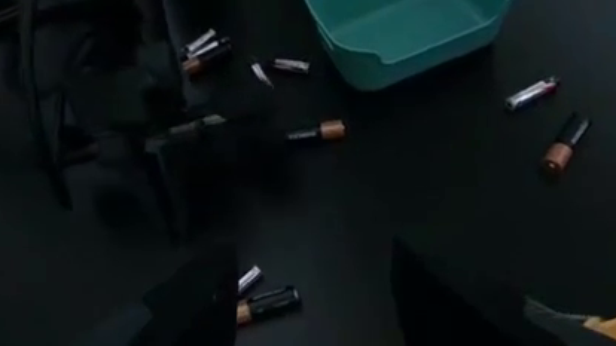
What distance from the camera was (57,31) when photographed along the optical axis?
0.904 ft

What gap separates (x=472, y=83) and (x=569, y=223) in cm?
13.3

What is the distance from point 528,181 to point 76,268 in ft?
1.112

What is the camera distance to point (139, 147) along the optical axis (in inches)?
12.89

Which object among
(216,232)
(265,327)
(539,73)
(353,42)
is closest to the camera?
(265,327)

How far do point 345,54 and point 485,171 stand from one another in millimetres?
133

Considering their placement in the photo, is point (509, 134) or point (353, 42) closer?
point (509, 134)

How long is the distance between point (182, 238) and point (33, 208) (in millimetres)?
145

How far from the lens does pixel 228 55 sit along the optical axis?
46.2 centimetres

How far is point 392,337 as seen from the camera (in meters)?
0.307

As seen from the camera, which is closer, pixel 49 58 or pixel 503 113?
pixel 49 58

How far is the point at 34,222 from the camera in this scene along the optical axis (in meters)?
0.389

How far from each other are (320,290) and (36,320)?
21.1 cm

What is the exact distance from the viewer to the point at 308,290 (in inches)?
12.99

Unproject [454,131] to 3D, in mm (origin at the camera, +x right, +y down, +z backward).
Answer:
(111, -32, -383)

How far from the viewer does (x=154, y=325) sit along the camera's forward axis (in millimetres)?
64

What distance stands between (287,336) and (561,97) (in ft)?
0.893

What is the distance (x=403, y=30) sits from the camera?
0.442 m

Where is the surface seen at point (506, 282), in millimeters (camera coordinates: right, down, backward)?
(124, 69, -317)

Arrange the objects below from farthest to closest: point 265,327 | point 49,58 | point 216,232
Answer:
1. point 216,232
2. point 265,327
3. point 49,58

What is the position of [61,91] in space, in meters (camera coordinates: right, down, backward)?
(-0.152, -0.050, -0.287)

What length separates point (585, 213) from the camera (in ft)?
1.101

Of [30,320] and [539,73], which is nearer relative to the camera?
[30,320]
